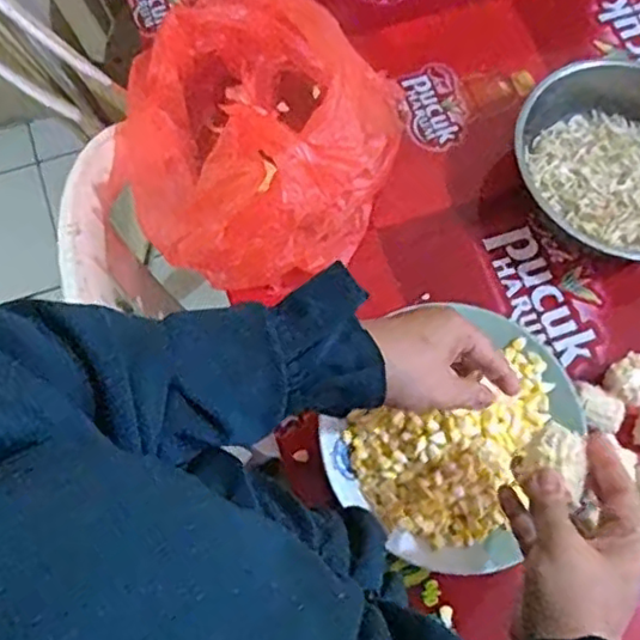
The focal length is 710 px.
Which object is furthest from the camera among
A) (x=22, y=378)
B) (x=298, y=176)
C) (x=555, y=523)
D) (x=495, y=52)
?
(x=495, y=52)

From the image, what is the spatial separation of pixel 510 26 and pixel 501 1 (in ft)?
0.109

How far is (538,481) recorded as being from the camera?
0.452 m

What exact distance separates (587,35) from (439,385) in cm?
50.0

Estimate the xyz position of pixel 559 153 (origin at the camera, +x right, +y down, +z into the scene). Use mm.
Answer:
(227, -158, 671)

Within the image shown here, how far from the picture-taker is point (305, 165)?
470mm

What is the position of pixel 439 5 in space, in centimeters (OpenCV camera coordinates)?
(12.8, -33.7, 74.8)

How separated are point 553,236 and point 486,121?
0.138 m

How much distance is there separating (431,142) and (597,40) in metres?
0.221

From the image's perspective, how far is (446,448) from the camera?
538 mm

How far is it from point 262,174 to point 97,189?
0.578 feet

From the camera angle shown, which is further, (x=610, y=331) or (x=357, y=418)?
(x=610, y=331)

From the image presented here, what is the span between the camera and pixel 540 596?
1.330 feet

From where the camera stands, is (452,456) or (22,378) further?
(452,456)

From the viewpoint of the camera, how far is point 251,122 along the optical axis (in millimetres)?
477

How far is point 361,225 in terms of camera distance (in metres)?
0.629

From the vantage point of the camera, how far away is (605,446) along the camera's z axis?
47.0 centimetres

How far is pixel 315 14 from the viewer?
0.559m

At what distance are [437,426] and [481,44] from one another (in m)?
0.428

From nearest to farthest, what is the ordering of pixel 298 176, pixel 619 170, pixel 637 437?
pixel 298 176 < pixel 637 437 < pixel 619 170

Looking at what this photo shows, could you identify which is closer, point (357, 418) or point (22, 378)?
point (22, 378)

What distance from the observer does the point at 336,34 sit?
21.99 inches

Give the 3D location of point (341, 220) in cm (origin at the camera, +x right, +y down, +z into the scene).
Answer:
(1.7, -7.9, 56.4)
